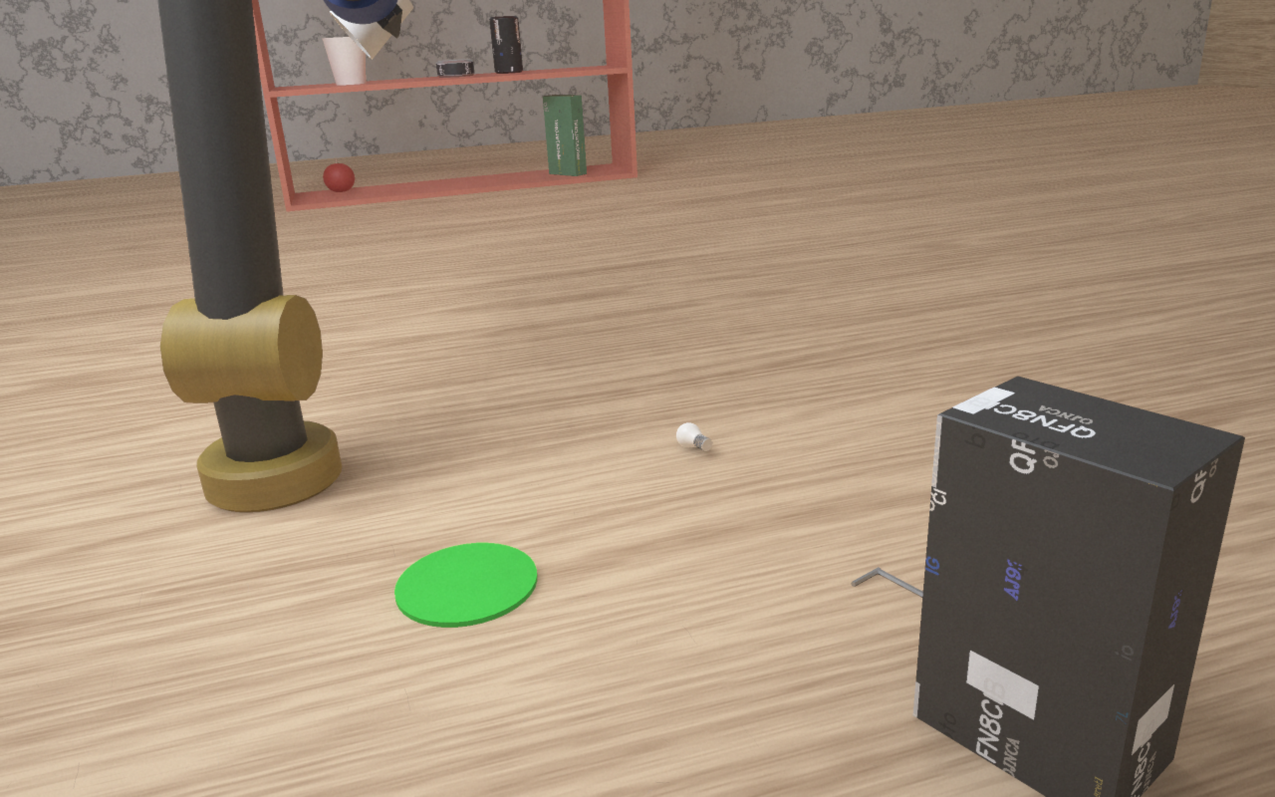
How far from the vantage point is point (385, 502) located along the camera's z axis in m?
0.73

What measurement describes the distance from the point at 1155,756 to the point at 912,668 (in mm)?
126

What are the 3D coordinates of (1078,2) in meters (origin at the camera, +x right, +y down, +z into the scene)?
(1.620, -1.455, 3.376)

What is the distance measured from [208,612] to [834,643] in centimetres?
40.3

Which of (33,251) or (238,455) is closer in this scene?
(238,455)

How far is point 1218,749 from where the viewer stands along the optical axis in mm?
452

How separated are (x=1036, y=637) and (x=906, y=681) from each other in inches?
4.54

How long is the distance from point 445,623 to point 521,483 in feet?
0.63

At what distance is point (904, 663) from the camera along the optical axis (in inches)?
20.59

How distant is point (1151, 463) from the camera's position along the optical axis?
0.36 m

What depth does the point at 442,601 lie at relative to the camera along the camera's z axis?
0.59 m

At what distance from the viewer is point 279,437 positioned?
73.5cm

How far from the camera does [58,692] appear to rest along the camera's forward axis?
53.6 centimetres

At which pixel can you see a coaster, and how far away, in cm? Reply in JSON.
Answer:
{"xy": [465, 585], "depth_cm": 61.1}

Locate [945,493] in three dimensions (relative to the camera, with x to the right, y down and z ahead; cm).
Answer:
(14.3, 4.4, 42.6)

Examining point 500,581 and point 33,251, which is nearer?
point 500,581

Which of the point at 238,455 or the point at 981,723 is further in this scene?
the point at 238,455

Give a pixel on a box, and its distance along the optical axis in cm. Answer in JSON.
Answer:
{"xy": [1069, 583], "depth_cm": 38.8}

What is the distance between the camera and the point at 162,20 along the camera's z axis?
666mm
